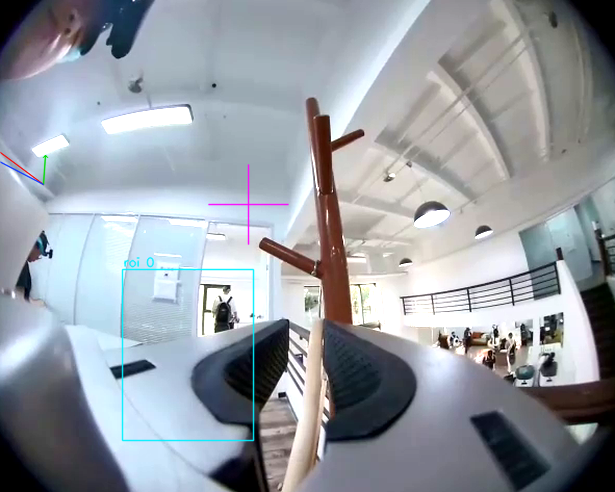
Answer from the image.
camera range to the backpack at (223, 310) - 3.1 metres
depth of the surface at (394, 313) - 6.5 metres
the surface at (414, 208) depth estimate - 4.3 metres
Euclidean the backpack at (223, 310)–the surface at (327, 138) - 3.8 metres
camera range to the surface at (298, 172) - 2.0 metres
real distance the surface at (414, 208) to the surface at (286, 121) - 4.4 metres
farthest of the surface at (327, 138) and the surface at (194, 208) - the surface at (194, 208)
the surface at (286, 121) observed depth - 2.0 metres
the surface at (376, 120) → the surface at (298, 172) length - 1.5 metres
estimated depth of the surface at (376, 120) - 0.7 metres
